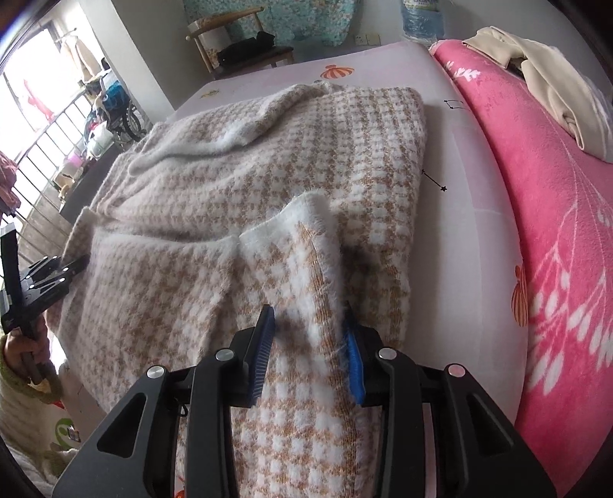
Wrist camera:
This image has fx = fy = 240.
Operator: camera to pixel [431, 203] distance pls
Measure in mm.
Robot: approx. 138 mm
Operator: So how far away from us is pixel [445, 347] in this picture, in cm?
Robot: approx. 9.8 cm
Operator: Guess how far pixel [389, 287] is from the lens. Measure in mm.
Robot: approx. 113 mm
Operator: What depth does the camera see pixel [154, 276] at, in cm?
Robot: approx. 14.9 cm
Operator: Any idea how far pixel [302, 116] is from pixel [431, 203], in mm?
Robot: approx. 133 mm
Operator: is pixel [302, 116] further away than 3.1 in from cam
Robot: yes
